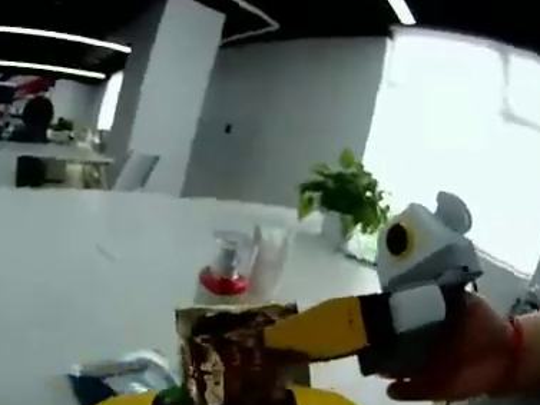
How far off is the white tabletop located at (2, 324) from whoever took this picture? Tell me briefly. Depth: 22.6 centimeters.
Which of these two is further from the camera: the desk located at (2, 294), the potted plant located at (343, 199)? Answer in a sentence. The more distant is the potted plant.
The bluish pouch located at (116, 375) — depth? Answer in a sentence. It's 23.4 centimeters away.
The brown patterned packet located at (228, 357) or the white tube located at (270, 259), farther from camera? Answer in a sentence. The white tube sits farther back.
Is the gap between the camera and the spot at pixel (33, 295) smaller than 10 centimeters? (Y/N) N
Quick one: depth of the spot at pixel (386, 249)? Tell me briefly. Roughly 21.7 centimeters from the viewpoint.
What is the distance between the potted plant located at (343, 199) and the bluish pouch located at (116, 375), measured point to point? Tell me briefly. Around 104.4 centimeters, point to point.
